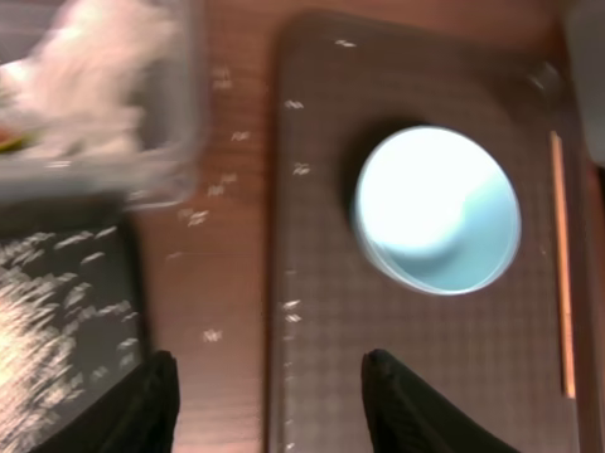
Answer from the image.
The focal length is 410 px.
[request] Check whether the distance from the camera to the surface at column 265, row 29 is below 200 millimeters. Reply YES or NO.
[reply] NO
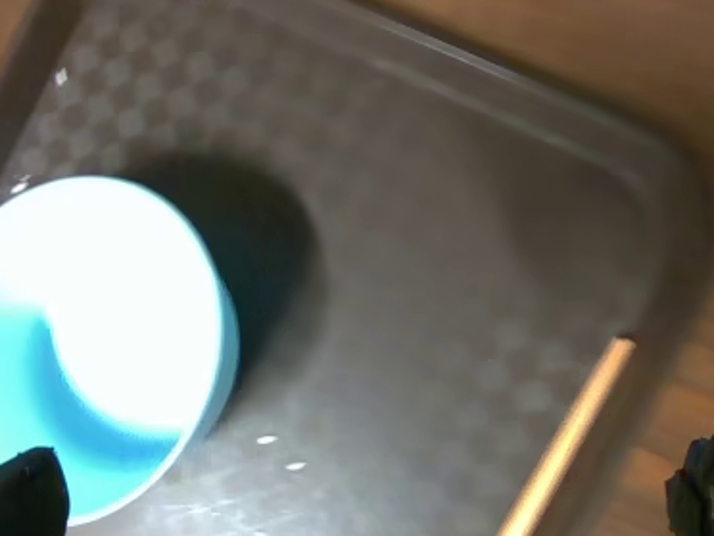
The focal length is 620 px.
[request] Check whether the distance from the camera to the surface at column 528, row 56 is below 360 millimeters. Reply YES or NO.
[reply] YES
